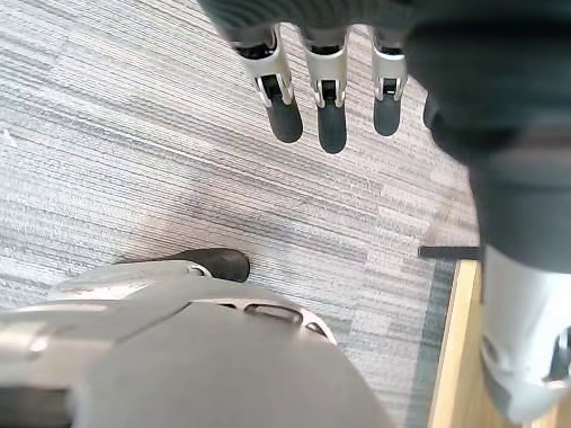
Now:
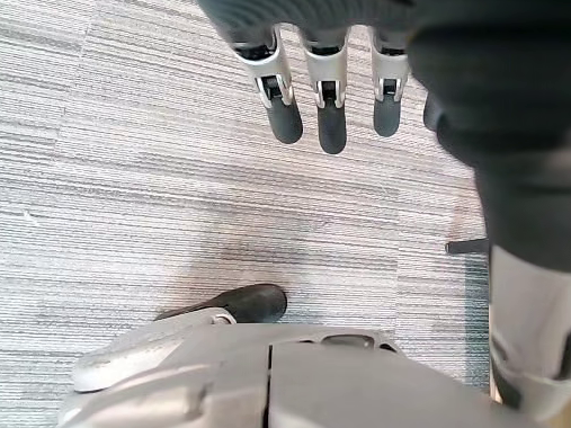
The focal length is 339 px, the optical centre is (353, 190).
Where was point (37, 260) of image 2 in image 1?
[7, 180]
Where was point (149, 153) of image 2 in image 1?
[141, 98]
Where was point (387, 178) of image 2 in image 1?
[374, 172]
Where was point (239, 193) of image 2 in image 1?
[222, 155]
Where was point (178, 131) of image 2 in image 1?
[174, 82]
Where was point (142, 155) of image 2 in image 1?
[133, 99]
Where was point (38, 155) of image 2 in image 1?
[31, 78]
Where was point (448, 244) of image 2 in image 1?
[421, 248]
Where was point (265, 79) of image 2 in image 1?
on the gripper
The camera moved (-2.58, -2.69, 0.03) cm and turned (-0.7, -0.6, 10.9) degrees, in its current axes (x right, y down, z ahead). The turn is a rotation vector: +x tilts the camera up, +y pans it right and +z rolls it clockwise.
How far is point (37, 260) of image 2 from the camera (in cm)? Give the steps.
In image 1: (7, 180)
Lens distortion: small
Without the rotation = (7, 180) rotated by (0.7, 0.6, -10.9) degrees = (18, 241)
Parallax in x = 18 - 37 = -19 px
Pixels from centre = 18 - 353 = -335 px
Depth = (focal length * move right - pixels from centre * move ahead) / parallax = (339 * (-2.58) - (-335) * 0.03) / (-19) = (-874.62 - (-10.05)) / (-19) = -864.57 / (-19) = 45.5 cm
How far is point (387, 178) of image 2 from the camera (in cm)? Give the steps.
In image 1: (374, 172)
Lens distortion: small
Without the rotation = (374, 172) rotated by (0.7, 0.6, -10.9) degrees = (373, 164)
Parallax in x = 373 - 387 = -14 px
Pixels from centre = 373 - 353 = 20 px
Depth = (focal length * move right - pixels from centre * move ahead) / parallax = (339 * (-2.58) - 20 * 0.03) / (-14) = (-874.62 - 0.6) / (-14) = -875.22 / (-14) = 62.5 cm
